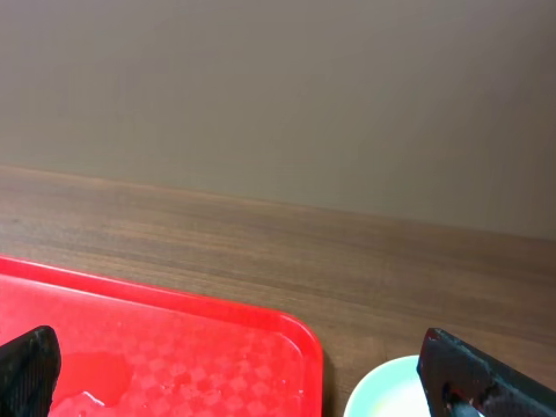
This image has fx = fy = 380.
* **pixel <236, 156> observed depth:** 620 millimeters
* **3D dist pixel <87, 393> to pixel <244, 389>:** 121 millimeters
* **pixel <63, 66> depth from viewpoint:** 583 millimeters
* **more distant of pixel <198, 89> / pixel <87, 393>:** Pixel <198, 89>
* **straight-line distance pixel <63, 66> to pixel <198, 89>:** 233 millimeters
